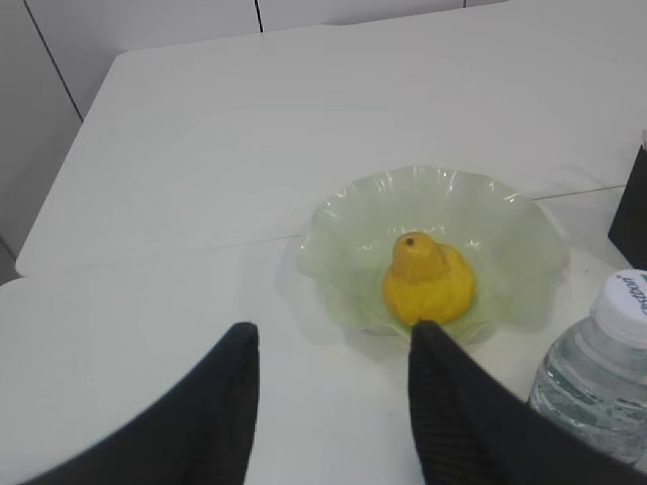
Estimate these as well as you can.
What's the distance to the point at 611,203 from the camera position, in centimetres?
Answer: 51.5 centimetres
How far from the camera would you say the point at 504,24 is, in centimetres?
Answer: 88.1 centimetres
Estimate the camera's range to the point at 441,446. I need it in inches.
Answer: 3.7 inches
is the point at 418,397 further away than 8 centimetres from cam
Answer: yes
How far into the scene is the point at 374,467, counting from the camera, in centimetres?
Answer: 34.0 centimetres
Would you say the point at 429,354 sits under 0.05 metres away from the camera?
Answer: no
